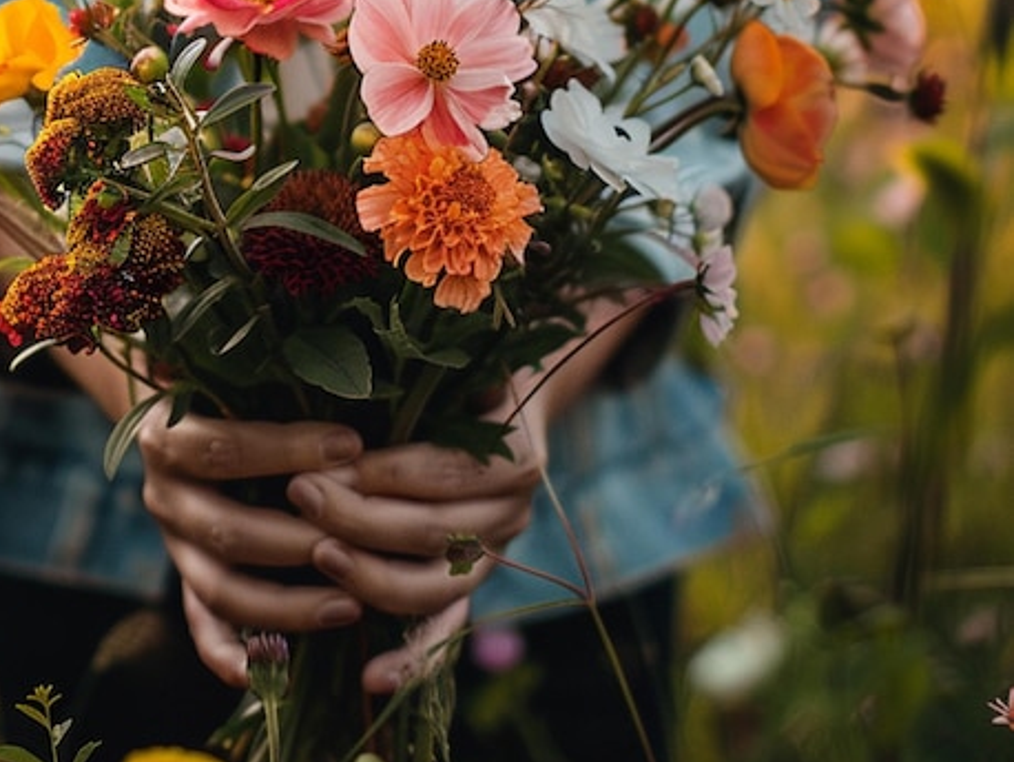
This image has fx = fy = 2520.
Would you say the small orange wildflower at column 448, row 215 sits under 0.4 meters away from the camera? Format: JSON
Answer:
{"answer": false}
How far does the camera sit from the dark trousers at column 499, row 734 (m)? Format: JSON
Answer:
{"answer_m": 1.451}
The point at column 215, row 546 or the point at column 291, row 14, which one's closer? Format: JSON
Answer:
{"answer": "point at column 291, row 14"}
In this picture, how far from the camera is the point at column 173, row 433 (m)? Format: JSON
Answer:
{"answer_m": 0.994}
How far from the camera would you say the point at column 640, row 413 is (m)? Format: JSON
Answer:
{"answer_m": 1.431}
